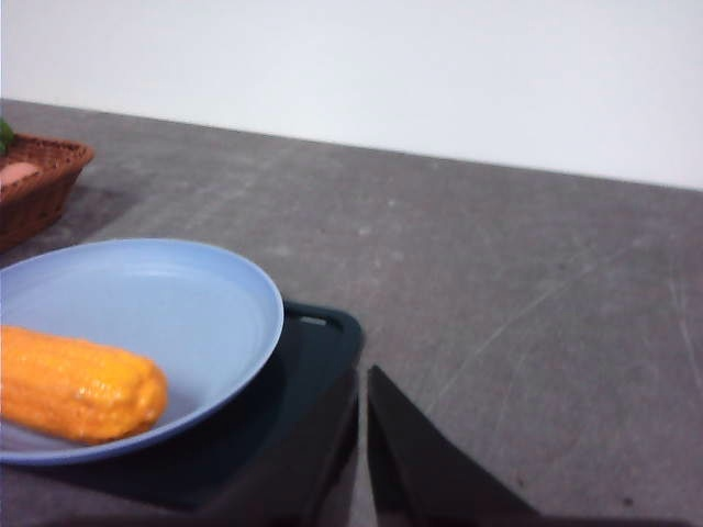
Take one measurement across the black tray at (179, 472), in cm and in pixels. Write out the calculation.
Physical size ≈ 17.2 cm
Opposite edges: (108, 492), (359, 328)
Size in pixels = √((359 - 108)² + (492 - 328)²) = 300 px
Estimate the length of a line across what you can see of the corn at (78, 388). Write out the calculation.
Physical size ≈ 4.5 cm
Opposite edges: (69, 438), (88, 341)
Size in pixels = √((88 - 69)² + (438 - 341)²) = 99 px
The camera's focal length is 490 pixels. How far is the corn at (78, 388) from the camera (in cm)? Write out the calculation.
Distance = focal length × physical size / size in pixels = 490 × 4.5 / 99 = 22.3 cm
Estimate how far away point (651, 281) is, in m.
0.44
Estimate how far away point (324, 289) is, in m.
0.39
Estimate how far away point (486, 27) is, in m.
0.60
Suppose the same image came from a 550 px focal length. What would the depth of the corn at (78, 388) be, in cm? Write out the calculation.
Distance = focal length × physical size / size in pixels = 550 × 4.5 / 99 = 25.0 cm
